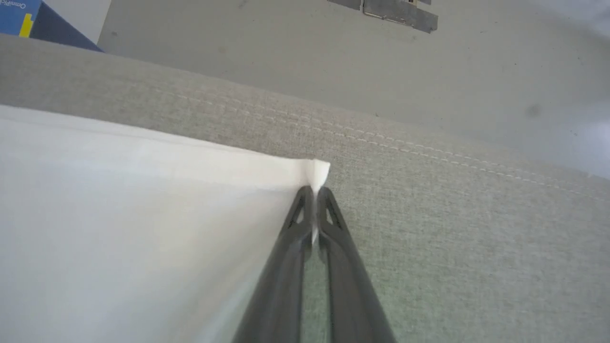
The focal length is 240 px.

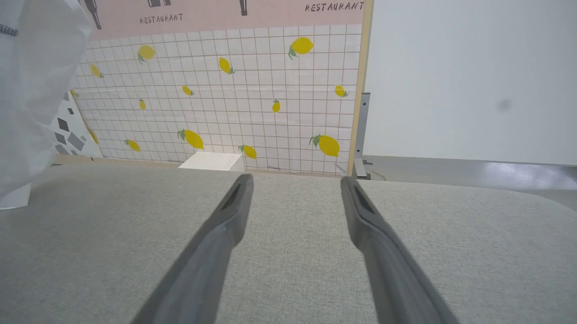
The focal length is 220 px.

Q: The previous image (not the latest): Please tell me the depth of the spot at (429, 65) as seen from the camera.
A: 51.7 cm
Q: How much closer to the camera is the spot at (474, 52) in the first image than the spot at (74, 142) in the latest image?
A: 60.9 cm
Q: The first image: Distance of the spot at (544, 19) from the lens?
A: 57.7 cm
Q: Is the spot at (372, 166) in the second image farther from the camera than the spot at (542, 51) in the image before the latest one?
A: yep
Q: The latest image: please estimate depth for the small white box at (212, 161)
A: 93.6 cm
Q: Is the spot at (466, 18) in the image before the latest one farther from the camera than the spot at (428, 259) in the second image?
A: yep
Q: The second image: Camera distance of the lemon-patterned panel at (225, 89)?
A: 85.3 cm
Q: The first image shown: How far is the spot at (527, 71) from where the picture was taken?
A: 55.7 cm
